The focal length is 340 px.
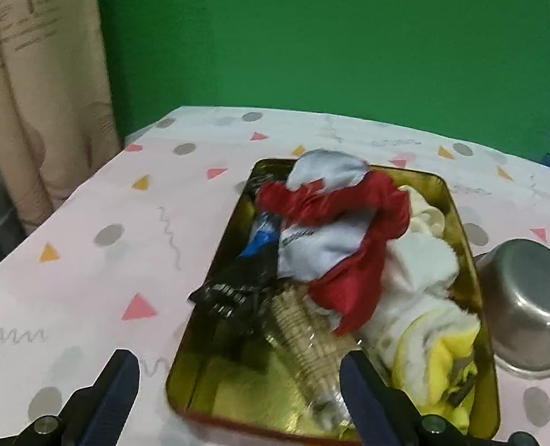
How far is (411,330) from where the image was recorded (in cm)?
14.8

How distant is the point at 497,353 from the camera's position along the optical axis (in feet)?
0.653

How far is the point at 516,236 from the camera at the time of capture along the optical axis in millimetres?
295

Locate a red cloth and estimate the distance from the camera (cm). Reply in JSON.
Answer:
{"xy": [358, 243], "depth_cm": 15.9}

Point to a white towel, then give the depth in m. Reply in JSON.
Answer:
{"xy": [420, 271], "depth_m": 0.196}

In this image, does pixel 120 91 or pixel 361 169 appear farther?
pixel 120 91

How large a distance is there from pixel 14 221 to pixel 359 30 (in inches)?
29.88

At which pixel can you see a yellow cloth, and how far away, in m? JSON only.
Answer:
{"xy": [447, 355], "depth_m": 0.141}

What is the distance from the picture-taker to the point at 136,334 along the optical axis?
22.5 centimetres

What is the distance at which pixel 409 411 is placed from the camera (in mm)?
76

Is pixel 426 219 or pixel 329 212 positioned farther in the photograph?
pixel 426 219

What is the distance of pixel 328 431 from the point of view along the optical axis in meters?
0.170

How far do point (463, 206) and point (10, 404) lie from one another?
1.482ft

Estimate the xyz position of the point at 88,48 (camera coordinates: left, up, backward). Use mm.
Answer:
(291, 298, -452)

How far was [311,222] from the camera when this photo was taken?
184 millimetres

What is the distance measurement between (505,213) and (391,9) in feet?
0.975

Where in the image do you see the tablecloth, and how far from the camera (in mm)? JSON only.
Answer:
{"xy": [62, 288], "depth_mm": 260}

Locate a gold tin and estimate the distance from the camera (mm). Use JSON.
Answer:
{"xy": [218, 388], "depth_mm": 194}

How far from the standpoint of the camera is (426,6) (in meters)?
0.364

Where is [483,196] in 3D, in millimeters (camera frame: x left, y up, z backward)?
(-241, 37, -345)

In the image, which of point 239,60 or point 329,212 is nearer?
point 329,212

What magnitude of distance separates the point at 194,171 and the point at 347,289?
28.0 cm

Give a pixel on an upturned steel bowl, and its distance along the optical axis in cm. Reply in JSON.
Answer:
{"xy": [531, 305], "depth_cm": 18.6}
